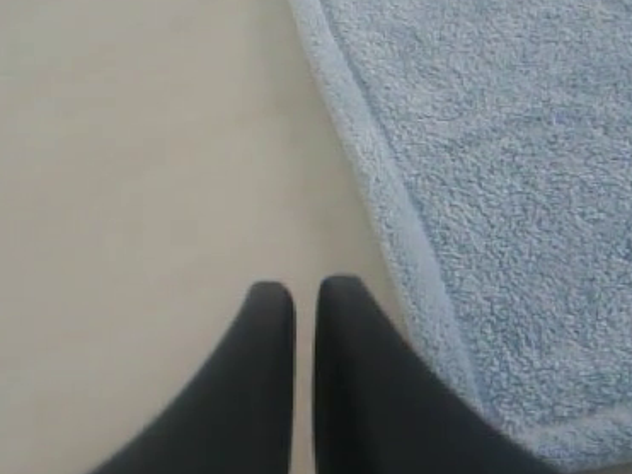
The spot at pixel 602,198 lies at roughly 13.0 in from the camera.
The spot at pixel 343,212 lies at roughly 14.8 in from the camera.
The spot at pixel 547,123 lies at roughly 14.0 in from the camera.
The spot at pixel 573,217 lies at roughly 13.0 in from the camera.
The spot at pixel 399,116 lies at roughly 15.3 in from the camera.
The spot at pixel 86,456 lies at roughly 14.0 in from the camera.
